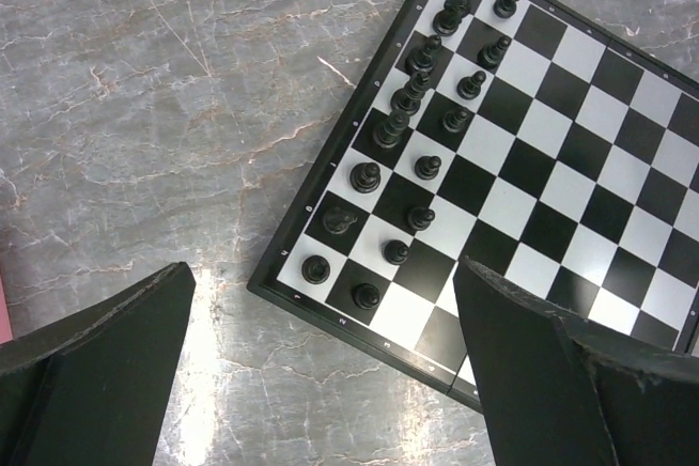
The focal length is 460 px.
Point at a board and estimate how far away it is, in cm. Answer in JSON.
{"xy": [590, 187], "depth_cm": 31.3}
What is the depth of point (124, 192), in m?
0.296
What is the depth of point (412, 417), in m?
0.299
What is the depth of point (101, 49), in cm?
30.5
